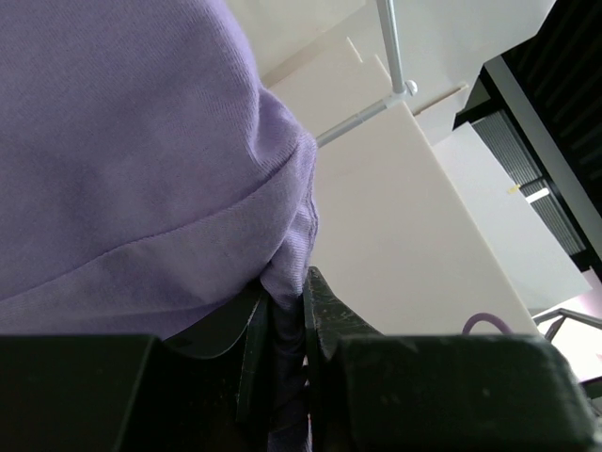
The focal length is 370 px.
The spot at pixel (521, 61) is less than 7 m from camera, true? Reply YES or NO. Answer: YES.
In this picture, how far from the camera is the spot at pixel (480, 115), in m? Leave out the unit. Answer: 3.697
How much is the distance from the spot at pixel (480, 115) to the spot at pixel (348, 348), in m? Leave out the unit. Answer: 4.241
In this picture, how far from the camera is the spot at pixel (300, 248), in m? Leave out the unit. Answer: 0.115
